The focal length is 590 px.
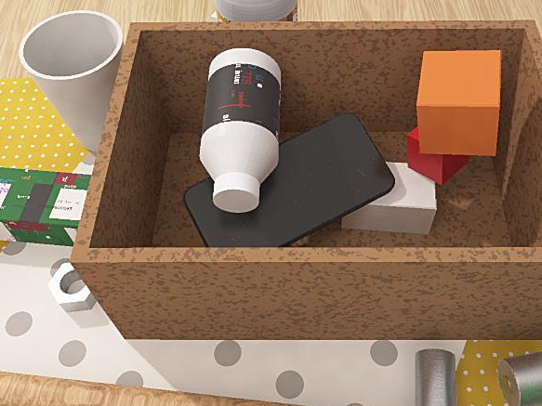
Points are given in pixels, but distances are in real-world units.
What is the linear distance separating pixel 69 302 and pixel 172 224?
97 millimetres

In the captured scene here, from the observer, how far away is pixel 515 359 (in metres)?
0.384

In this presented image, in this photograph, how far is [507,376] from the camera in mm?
385

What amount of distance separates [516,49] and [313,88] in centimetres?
15.9

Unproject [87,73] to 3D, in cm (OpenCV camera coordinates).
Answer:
(-13.5, -9.6, 44.1)

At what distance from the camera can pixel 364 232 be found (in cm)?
46.7

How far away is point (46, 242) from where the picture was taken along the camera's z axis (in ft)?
1.568

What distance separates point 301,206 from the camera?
428 mm

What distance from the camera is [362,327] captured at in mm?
403

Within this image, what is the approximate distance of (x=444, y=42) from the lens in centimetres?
43.3

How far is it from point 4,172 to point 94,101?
0.092 m

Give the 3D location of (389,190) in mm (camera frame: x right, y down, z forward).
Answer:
(88, -9, 434)

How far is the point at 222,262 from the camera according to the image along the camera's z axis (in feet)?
1.077

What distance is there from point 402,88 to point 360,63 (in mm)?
46

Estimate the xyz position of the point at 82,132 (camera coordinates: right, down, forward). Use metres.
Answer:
(-0.158, -0.060, 0.504)

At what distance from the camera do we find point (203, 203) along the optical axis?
0.426m
